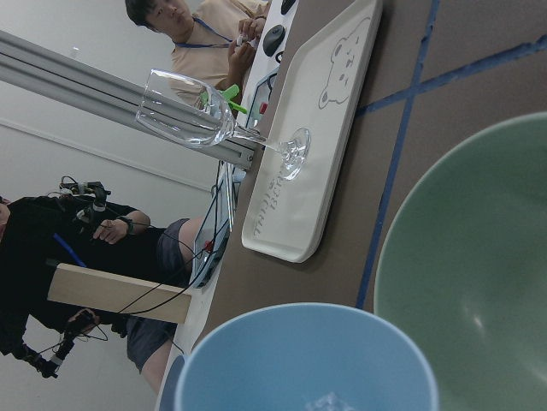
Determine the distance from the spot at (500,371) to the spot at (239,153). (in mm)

537

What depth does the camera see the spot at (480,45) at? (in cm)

27

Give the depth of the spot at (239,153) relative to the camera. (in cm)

67

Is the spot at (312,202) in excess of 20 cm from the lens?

Yep

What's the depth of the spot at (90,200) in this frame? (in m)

1.25

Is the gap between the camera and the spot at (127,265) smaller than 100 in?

Yep

